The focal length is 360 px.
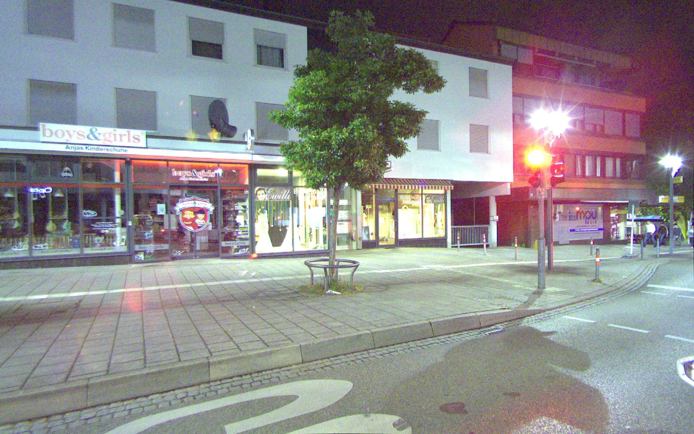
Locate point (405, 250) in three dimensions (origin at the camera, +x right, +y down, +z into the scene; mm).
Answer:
(2382, 1268, 15120)

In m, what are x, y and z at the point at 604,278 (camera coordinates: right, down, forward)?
(7.12, 1.57, 9.92)

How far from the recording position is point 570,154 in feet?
79.6

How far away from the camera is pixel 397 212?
776 inches

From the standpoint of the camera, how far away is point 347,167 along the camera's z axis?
22.2 feet

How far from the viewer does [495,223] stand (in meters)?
22.9

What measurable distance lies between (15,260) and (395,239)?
550 inches

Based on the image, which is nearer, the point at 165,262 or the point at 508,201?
the point at 165,262

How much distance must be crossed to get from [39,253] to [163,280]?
4.53 meters

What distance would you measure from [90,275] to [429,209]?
1586 cm

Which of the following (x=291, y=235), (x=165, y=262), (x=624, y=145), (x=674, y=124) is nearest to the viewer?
(x=165, y=262)

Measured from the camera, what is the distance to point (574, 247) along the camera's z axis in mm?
20555

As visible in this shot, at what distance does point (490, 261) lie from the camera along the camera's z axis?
1259 centimetres

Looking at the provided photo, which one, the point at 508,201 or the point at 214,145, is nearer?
the point at 214,145

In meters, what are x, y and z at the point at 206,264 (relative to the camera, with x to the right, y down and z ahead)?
(-3.95, 1.20, 9.81)

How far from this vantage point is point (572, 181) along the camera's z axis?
23666 millimetres

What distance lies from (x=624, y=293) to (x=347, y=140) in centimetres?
703

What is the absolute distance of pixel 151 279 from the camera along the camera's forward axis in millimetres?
7875

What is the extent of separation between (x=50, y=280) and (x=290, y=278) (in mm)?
5018

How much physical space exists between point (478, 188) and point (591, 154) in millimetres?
9664

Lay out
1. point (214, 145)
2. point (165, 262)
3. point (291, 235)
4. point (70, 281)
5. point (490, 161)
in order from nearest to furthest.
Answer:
point (70, 281) < point (165, 262) < point (214, 145) < point (291, 235) < point (490, 161)

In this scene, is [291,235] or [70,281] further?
[291,235]

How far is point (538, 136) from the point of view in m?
8.55
